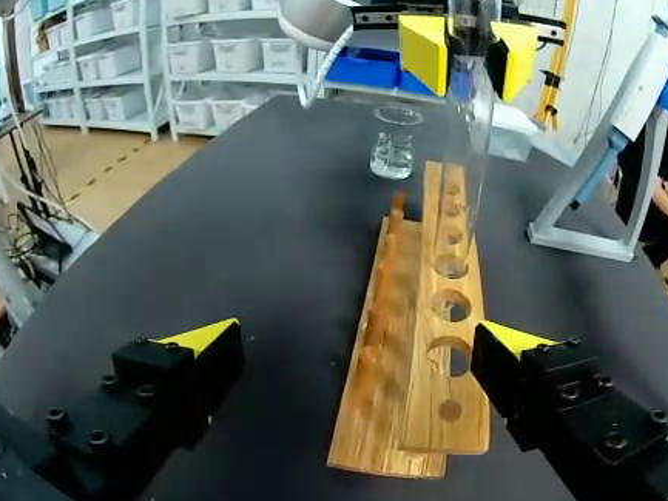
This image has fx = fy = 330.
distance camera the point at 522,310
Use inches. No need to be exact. Estimated at 10 in.
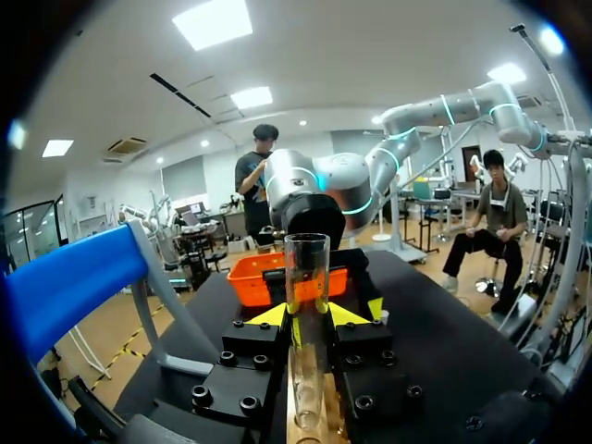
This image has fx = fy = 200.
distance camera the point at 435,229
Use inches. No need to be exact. Estimated at 130 in.
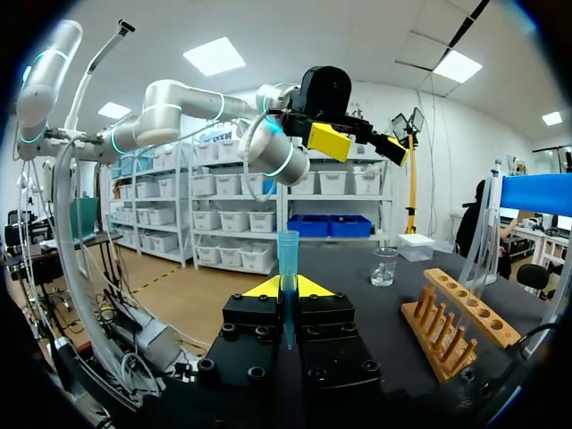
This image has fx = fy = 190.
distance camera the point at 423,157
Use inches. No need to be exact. Estimated at 81 in.
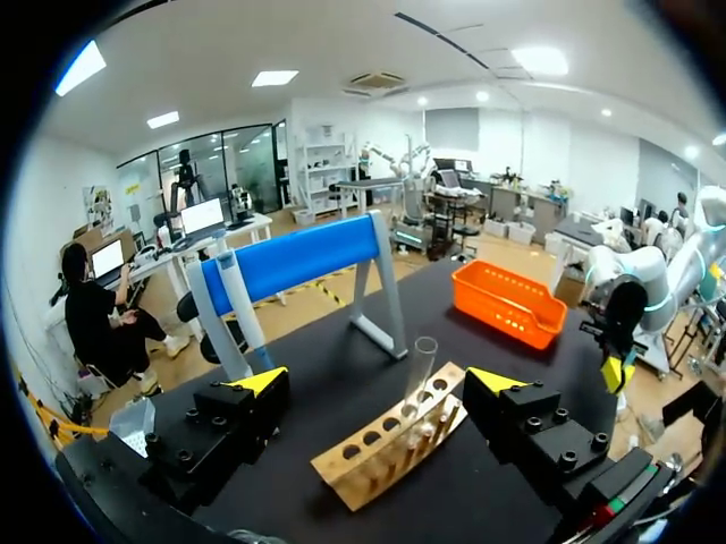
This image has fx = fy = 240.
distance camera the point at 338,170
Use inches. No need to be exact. Estimated at 181 in.
